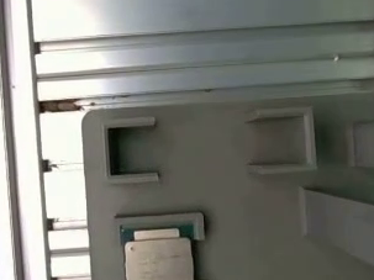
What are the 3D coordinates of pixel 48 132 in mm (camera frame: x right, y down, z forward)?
(-94, -5, 324)

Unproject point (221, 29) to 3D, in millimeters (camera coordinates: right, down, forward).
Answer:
(23, -75, 335)

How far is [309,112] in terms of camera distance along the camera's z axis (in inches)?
11.57

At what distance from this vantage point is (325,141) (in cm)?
33.6

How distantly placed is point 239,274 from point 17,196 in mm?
157

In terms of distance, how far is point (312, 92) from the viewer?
34.2 centimetres

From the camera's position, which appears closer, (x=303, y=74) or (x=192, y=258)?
(x=192, y=258)

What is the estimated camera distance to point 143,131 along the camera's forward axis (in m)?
0.324

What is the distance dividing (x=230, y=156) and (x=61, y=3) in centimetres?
15.4

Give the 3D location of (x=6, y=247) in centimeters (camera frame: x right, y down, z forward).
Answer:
(-12.1, 7.2, 31.8)

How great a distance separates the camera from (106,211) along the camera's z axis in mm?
321

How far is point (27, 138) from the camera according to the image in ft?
1.058

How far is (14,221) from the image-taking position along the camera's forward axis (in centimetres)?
31.9

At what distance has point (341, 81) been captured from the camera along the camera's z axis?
0.344m

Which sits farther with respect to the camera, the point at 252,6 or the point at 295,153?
the point at 252,6

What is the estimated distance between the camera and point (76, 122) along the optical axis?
0.326 metres

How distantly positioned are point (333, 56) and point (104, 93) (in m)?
0.158

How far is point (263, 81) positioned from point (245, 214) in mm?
90

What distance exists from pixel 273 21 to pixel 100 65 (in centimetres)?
12.1

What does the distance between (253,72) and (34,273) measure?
202 millimetres
